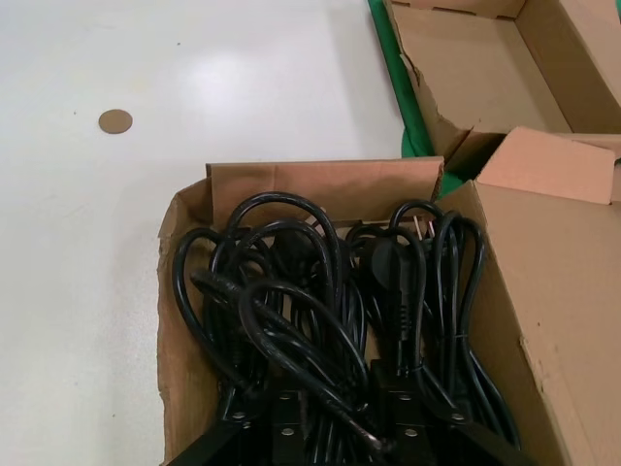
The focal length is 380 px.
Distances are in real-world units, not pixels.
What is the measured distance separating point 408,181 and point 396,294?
0.306 feet

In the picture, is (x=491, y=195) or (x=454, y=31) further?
(x=454, y=31)

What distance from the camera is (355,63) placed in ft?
1.30

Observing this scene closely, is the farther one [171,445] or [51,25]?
[51,25]

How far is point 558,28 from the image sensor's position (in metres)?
0.42

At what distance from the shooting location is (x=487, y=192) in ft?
0.97

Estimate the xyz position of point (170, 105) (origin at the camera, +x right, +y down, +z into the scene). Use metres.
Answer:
(-0.125, -0.114, 0.333)

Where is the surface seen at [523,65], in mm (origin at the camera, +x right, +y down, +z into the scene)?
(246, -198, 439)

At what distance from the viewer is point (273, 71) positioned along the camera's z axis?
37.1cm

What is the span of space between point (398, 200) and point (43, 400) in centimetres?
27.1

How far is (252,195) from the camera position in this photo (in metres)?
0.26

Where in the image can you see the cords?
(319, 302)

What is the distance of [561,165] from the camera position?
32.1 centimetres

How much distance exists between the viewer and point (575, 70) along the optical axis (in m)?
0.40

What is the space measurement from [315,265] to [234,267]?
2.12 inches

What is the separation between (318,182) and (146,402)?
181 mm

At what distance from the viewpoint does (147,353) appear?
245mm

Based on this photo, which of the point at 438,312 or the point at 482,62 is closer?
the point at 438,312
